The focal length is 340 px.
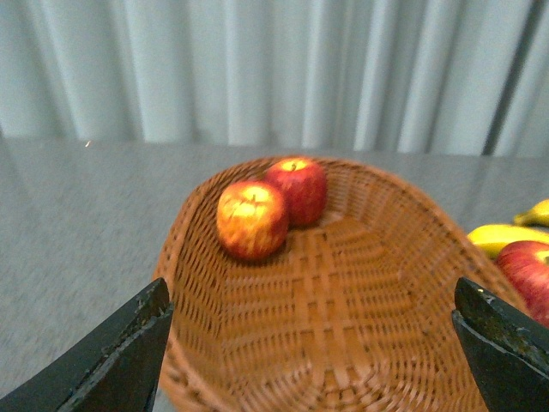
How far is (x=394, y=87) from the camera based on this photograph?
24.50 inches

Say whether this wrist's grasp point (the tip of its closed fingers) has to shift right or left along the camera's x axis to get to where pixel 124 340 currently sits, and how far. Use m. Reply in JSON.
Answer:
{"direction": "left", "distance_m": 0.041}

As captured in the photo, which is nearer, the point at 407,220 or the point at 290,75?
the point at 407,220

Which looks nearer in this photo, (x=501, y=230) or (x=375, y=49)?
(x=501, y=230)

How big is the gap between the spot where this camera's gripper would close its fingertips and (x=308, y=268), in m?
0.227

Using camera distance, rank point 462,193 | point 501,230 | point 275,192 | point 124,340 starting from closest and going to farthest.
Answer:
point 124,340
point 275,192
point 501,230
point 462,193

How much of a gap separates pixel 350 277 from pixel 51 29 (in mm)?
628

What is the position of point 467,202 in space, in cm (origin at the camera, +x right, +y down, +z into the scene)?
(27.3, -1.3, 48.0)

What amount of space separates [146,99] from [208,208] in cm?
38.4

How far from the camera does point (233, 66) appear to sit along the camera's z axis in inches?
22.83

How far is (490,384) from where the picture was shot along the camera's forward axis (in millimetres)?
82

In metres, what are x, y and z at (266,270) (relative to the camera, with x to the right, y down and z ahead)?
(-0.008, 0.055, 0.319)

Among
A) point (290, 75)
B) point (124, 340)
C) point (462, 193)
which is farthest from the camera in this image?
point (290, 75)

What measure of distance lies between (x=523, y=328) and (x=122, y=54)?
0.723 metres

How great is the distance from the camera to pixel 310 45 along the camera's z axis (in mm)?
567

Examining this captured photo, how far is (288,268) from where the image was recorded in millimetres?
324

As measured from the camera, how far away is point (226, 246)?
31.2cm

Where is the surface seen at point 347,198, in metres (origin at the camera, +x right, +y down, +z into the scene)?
(0.086, -0.015, 0.404)

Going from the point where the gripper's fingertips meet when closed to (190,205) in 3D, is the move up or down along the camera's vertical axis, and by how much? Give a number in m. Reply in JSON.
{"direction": "up", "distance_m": 0.027}

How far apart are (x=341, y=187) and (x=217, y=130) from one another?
363 millimetres

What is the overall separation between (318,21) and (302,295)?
0.455 m

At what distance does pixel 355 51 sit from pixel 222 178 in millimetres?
387

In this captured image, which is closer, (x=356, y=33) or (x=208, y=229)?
(x=208, y=229)

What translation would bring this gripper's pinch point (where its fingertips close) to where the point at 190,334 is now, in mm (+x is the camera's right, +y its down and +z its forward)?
(-62, 56, 113)

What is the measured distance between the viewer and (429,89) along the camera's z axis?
59.9 centimetres

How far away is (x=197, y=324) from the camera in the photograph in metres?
0.233

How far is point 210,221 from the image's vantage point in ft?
1.096
